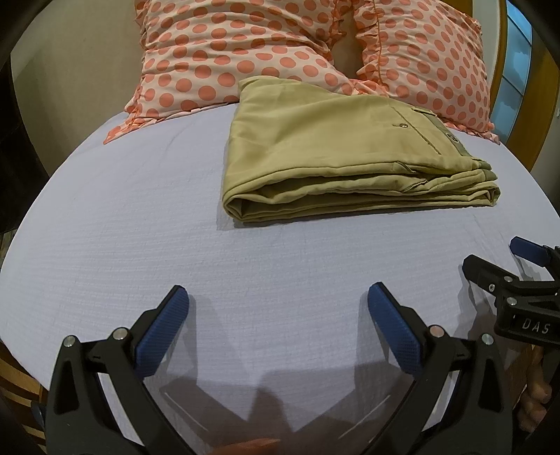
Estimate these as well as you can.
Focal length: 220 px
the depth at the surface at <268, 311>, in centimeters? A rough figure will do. 11
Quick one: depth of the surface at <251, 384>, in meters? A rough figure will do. 0.09
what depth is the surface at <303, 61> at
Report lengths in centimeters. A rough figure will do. 30
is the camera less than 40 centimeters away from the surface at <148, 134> yes
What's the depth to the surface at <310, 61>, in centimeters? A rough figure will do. 30
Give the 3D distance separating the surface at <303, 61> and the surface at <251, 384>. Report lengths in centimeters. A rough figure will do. 44
